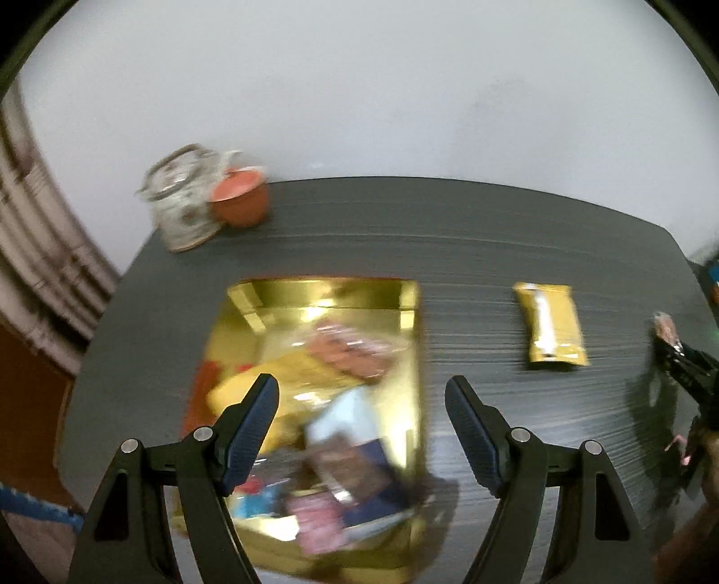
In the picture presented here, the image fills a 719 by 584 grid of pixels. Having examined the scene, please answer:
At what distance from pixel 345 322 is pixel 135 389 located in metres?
0.259

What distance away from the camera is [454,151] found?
368 millimetres

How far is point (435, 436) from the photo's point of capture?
192 millimetres

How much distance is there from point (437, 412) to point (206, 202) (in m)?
0.389

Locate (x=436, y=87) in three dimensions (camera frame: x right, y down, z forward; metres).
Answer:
(0.107, -0.303, 0.288)

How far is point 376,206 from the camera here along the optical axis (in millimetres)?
370

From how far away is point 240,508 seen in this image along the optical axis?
15.2cm

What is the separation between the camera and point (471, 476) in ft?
0.553

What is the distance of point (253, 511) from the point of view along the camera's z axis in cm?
14.3

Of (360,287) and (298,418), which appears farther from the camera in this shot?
(360,287)

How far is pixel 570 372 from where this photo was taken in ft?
0.670

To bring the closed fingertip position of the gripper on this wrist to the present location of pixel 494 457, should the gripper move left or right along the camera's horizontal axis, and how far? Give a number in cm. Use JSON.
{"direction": "right", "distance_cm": 3.8}

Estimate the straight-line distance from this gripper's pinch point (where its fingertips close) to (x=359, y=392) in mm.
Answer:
76

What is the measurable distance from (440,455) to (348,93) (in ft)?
1.456

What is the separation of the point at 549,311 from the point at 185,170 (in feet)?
1.597

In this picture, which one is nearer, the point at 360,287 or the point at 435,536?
the point at 435,536

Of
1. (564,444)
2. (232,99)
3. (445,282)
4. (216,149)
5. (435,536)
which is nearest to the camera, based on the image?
(435,536)

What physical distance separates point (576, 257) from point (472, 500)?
0.329 m

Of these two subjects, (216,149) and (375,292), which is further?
(216,149)

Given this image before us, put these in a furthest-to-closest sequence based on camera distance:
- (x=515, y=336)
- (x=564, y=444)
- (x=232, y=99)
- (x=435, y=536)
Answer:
(x=232, y=99), (x=515, y=336), (x=564, y=444), (x=435, y=536)

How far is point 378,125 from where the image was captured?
0.352 m

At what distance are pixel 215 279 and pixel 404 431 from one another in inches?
11.01

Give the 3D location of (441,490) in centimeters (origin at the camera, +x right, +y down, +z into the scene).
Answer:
(6.0, 13.9, 16.5)

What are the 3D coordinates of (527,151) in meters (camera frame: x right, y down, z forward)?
(0.270, -0.247, 0.335)

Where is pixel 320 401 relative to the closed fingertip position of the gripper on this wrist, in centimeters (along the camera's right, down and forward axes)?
(-3.0, 3.9, 6.7)

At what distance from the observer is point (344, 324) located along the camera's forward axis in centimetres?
25.7

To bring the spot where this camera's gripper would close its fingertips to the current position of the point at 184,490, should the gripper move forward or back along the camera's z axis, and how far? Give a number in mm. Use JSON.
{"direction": "back", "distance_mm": 85}
